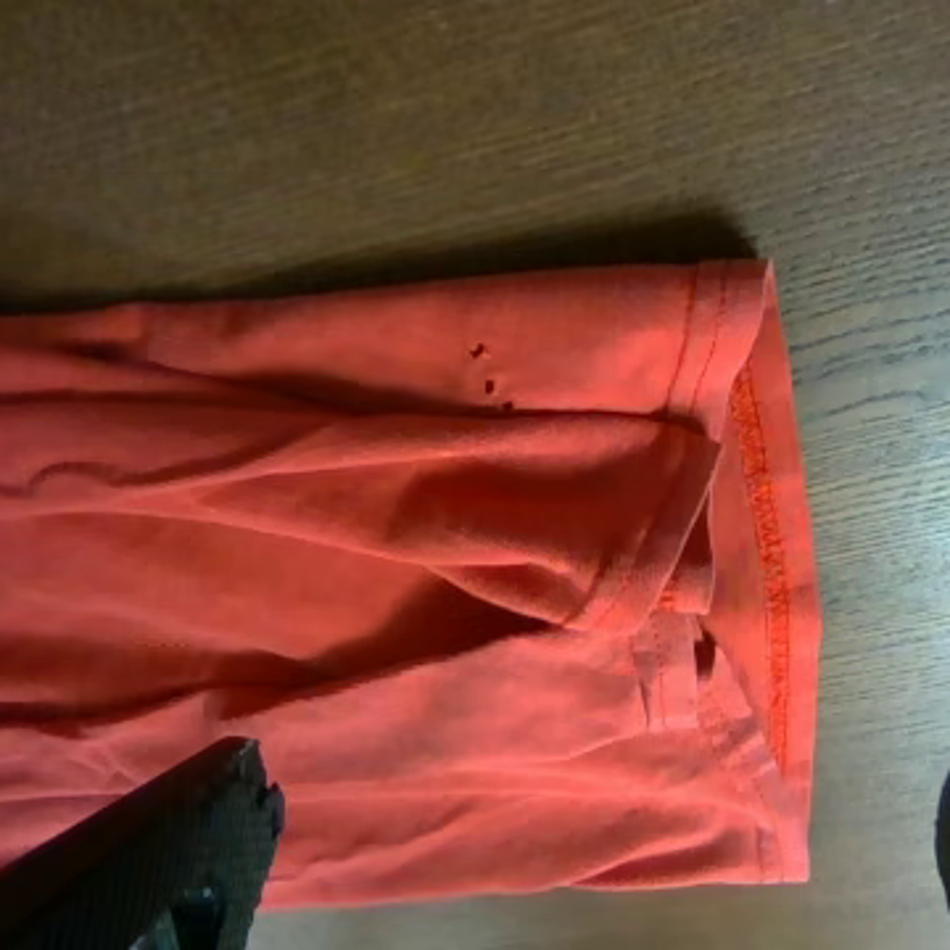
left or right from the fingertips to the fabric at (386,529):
Left
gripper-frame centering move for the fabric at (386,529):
Left by 2.1 in, down by 1.0 in
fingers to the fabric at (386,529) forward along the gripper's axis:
4.2 in
